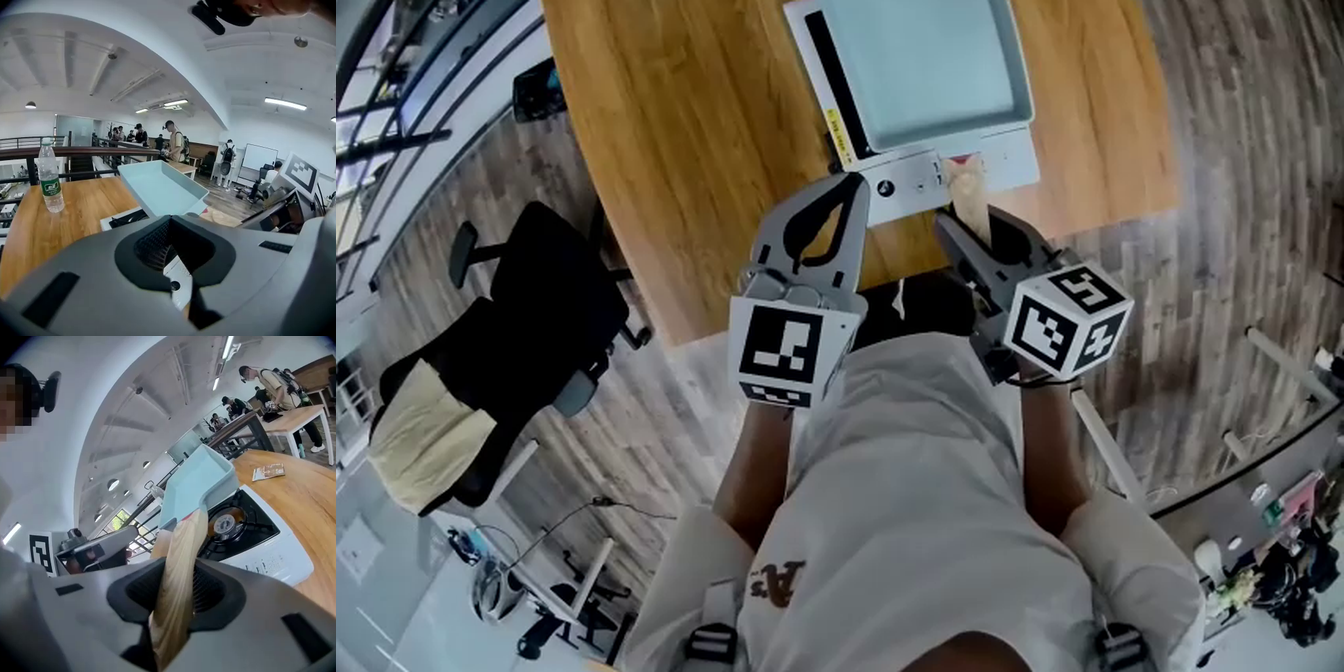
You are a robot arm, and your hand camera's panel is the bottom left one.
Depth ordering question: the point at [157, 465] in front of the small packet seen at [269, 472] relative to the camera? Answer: no
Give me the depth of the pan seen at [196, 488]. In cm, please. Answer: 19.6
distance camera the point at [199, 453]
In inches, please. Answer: 8.7
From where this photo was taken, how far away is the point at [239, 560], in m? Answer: 0.154
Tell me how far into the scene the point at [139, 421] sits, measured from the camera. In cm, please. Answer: 352.5
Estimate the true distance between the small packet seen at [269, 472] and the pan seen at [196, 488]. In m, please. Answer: 0.400
